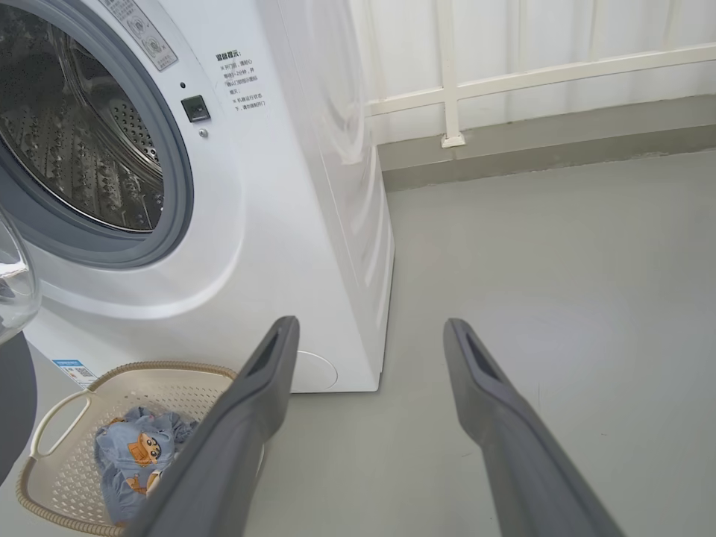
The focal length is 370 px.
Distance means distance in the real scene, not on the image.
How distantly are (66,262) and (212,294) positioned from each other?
221 mm

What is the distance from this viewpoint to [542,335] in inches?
23.38

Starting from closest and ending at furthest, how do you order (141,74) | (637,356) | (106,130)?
(141,74) → (637,356) → (106,130)

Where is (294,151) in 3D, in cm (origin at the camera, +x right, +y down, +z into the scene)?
(-5.8, -10.7, 33.8)

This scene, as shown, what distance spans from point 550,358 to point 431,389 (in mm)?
186

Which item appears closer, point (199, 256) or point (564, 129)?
point (199, 256)

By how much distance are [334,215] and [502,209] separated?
63.8 cm

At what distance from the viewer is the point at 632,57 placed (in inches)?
36.62

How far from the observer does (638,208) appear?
0.79m

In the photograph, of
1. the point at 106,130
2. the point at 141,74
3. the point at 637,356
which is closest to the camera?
the point at 141,74

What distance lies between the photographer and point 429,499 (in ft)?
1.46

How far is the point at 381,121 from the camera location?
116.1 centimetres

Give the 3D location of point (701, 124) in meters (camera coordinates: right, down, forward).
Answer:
(0.872, -0.367, 0.898)

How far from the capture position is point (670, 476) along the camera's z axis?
397mm

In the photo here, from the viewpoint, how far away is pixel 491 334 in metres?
0.62

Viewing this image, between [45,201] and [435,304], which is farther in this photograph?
[435,304]

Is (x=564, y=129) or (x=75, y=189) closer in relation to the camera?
(x=75, y=189)

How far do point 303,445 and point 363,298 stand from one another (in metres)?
0.24

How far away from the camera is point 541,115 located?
1.16 meters

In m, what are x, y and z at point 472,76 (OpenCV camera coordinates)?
(0.329, -0.551, 1.051)

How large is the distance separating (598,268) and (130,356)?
0.83 meters

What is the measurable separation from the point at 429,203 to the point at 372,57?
17.53 inches

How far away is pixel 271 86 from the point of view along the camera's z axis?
30.7cm
